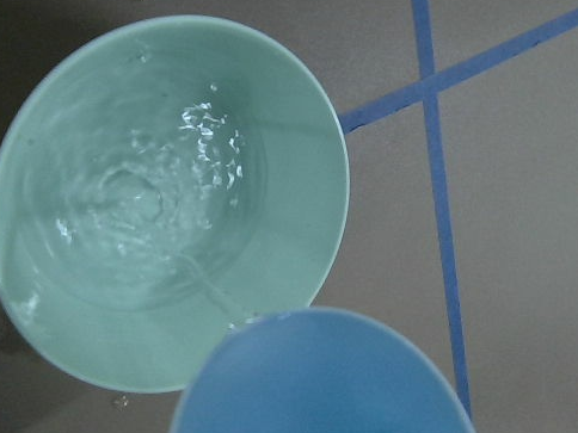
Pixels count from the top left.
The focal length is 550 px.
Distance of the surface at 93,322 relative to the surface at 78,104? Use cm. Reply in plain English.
I get 7.6 cm.
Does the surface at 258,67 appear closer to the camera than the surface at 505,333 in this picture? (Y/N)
Y
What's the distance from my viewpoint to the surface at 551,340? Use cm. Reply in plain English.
About 40.0 cm.
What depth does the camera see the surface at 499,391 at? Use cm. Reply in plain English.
38.1 cm from the camera.
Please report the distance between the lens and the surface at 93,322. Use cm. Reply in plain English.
It's about 19.2 cm away.
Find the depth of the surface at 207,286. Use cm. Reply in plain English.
I'd say 22.0 cm.
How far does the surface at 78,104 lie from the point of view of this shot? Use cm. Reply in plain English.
Approximately 18.1 cm.
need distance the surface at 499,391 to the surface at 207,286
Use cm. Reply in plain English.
I get 25.5 cm.
